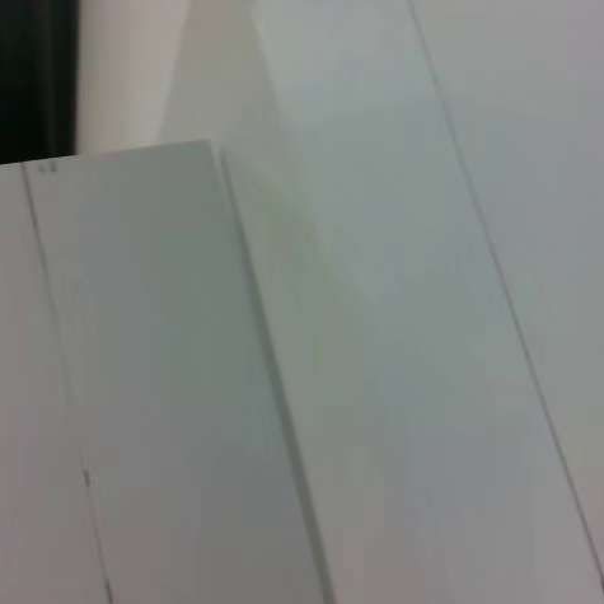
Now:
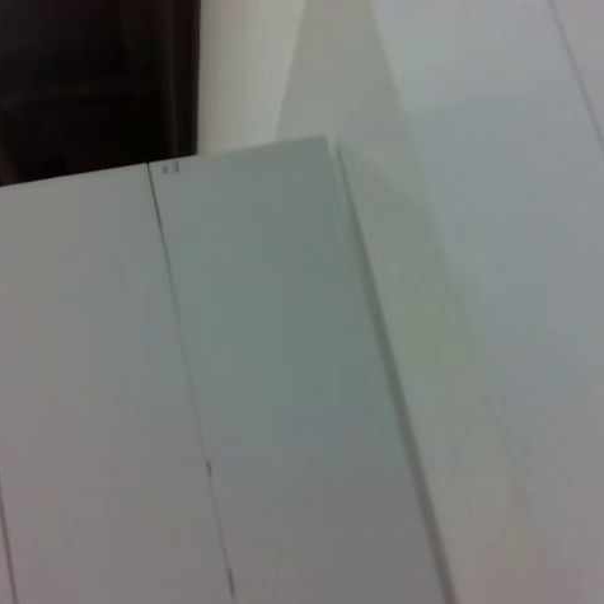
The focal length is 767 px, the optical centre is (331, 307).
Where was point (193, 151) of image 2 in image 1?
[73, 151]
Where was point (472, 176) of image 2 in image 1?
[347, 185]
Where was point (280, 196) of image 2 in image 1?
[162, 199]
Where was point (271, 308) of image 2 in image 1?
[153, 312]
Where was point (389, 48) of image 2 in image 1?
[270, 59]
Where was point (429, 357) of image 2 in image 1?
[309, 360]
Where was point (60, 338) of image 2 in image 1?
out of view
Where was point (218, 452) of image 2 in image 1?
[96, 458]
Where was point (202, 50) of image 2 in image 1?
[83, 48]
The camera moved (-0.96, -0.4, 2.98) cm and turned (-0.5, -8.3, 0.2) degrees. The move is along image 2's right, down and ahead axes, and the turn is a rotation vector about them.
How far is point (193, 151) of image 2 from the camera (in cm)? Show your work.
In image 1: (73, 151)
Lens distortion: small
Without the rotation = (73, 151) rotated by (0.5, 8.3, -0.2) degrees = (191, 151)
Parallax in x = 191 - 193 = -2 px, too small to triangulate
Depth by eye ≈ 393.3 cm
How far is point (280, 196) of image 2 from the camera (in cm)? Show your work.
In image 1: (162, 199)
Lens distortion: small
Without the rotation = (162, 199) rotated by (0.5, 8.3, -0.2) degrees = (275, 195)
Parallax in x = 275 - 280 = -5 px, too small to triangulate
Depth by eye ≈ 160.2 cm
